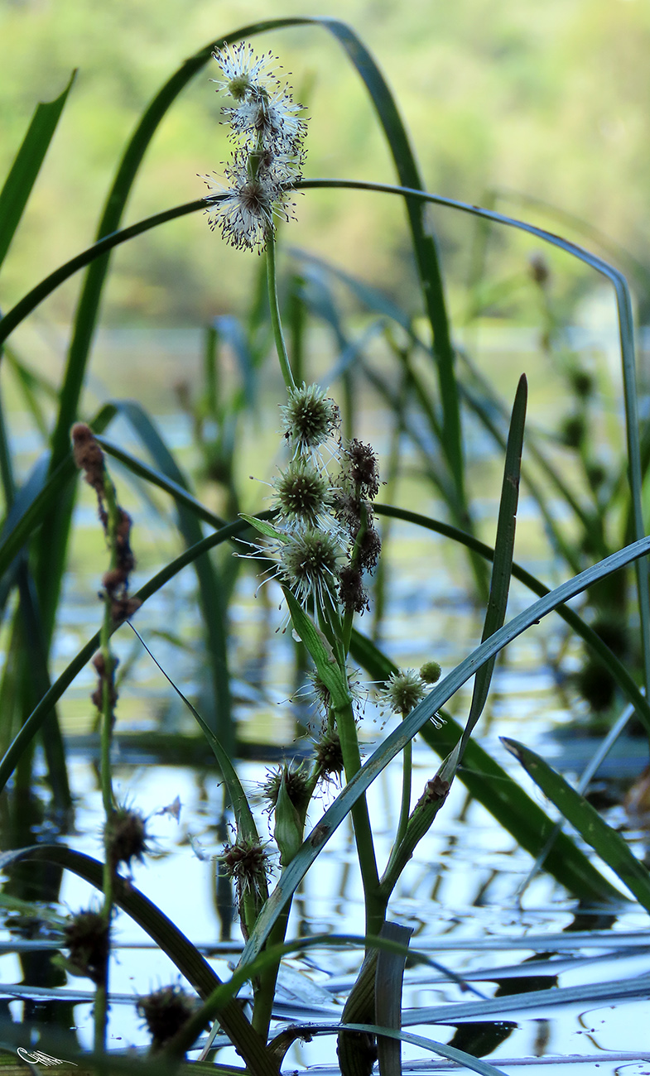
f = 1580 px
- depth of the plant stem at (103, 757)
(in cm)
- 26.8 centimetres.
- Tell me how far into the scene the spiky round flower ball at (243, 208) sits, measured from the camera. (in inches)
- 13.2 inches.
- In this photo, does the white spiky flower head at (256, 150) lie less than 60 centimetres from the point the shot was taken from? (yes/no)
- Yes.
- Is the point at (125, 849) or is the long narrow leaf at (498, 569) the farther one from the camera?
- The long narrow leaf at (498, 569).
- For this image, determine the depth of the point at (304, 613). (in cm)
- 32.3 centimetres.
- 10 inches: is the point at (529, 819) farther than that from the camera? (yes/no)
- Yes.
